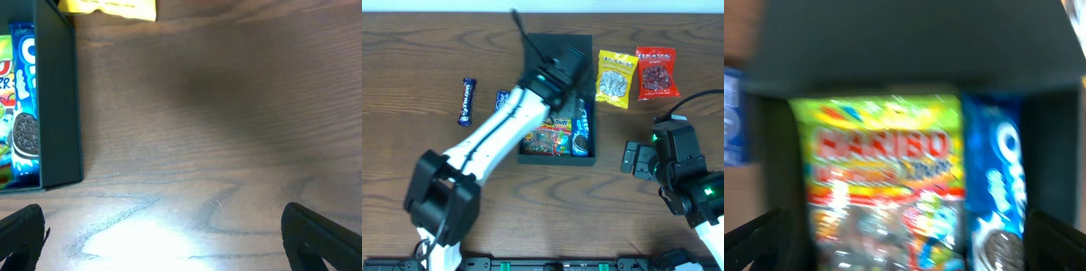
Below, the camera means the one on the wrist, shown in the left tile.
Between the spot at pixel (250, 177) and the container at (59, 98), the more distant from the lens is the spot at pixel (250, 177).
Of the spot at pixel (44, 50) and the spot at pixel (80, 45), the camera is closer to the spot at pixel (44, 50).
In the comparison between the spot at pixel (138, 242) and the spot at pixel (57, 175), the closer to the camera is the spot at pixel (57, 175).
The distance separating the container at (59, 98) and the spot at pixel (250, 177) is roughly 8.2 in.
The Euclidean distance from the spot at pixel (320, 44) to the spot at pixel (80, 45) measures 10.7 in.
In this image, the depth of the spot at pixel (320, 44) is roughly 11.1 in.
